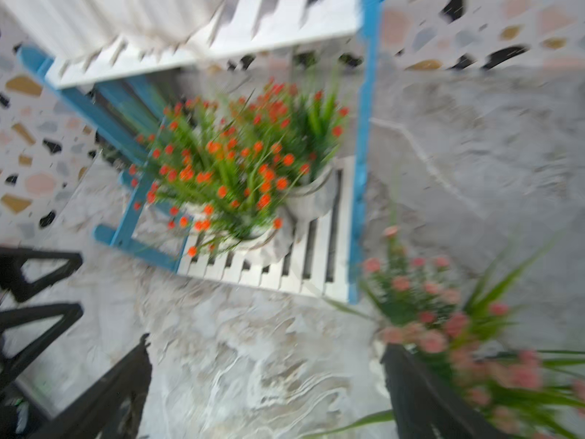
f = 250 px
[request] What's the distance from my viewpoint to point (471, 244), in cm?
[reply] around 34.2 cm
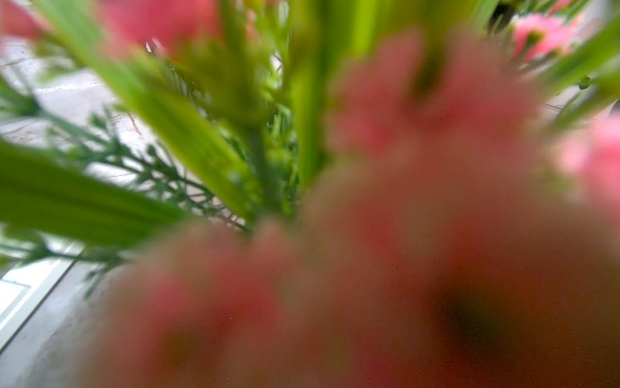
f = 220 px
[request] What's the distance from my viewpoint to point (51, 359), in cm?
[reply] around 11.1 cm
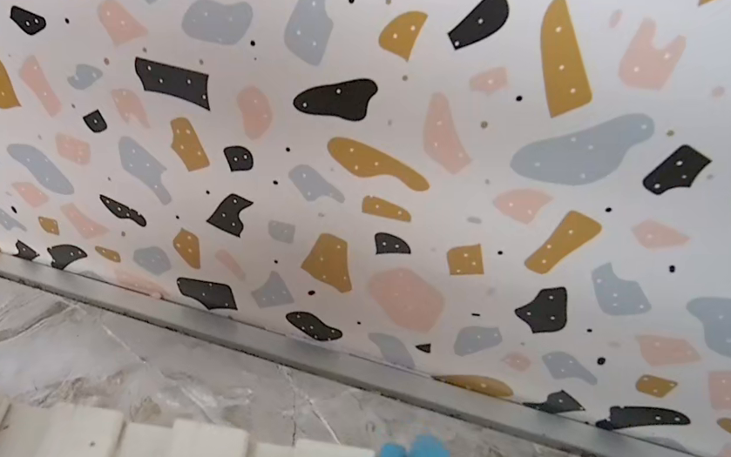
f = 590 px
[request] What's the distance from my viewpoint to point (185, 72), in cm?
[reply] around 38.1 cm
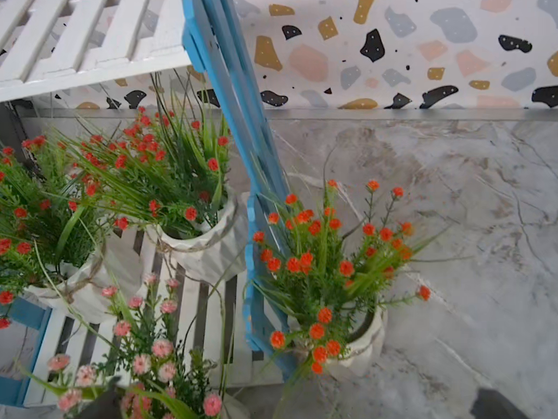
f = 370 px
[request] What's the distance from my viewpoint to point (26, 81), in cm?
[reply] around 21.6 cm
